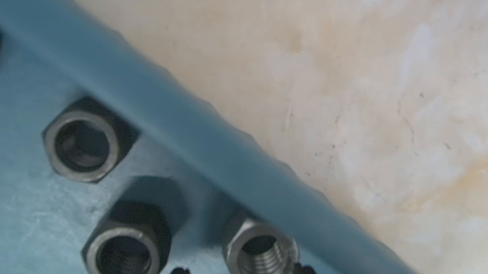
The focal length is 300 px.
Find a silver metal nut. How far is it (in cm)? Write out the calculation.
Location: (127, 249)
Edge pixels: (99, 226), (160, 270)
Size in pixels = sqrt((160 - 99)^2 + (270 - 226)^2) = 75 px
Real size: about 2.4 cm
Distance from the camera = focal length * real size / size in pixels = 300 * 2.4 / 75 = 9.6 cm
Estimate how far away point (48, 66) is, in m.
0.091
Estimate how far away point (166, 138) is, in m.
0.098
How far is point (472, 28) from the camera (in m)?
0.103
